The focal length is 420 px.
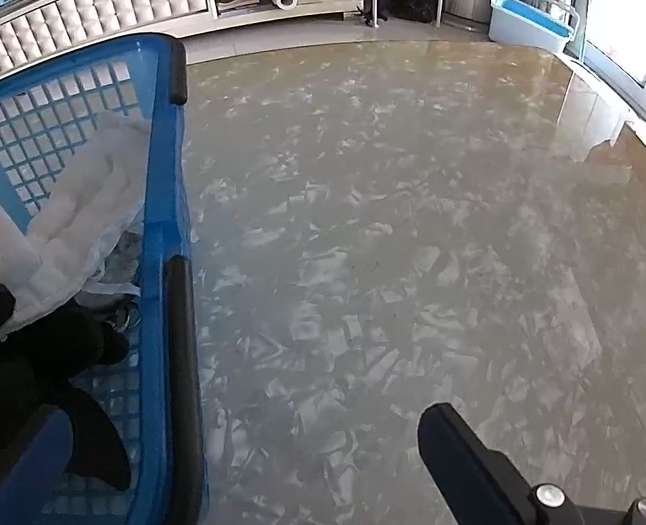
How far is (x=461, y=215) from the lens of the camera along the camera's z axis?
0.29 metres

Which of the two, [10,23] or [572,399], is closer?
[572,399]

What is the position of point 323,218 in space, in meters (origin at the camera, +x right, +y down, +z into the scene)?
(0.001, -0.029, 0.282)

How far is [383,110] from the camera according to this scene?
1.190 feet

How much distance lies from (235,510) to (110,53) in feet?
0.83

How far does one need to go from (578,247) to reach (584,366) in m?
0.10

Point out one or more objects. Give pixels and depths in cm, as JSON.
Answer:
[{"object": "glossy marbled table", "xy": [379, 233], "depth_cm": 27.6}]

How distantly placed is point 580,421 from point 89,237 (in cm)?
28.1

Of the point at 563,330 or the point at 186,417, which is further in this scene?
the point at 563,330

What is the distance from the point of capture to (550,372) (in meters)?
0.22

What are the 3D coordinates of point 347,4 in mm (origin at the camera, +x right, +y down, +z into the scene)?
(136, -992, 1386)

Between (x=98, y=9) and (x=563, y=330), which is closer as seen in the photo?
(x=563, y=330)

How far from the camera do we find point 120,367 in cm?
20.9

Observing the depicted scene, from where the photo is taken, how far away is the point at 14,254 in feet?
0.41

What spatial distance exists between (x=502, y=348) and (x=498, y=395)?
3.0 centimetres

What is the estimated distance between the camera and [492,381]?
21.5 centimetres

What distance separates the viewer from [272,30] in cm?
137.1

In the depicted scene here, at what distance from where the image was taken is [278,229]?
275 millimetres
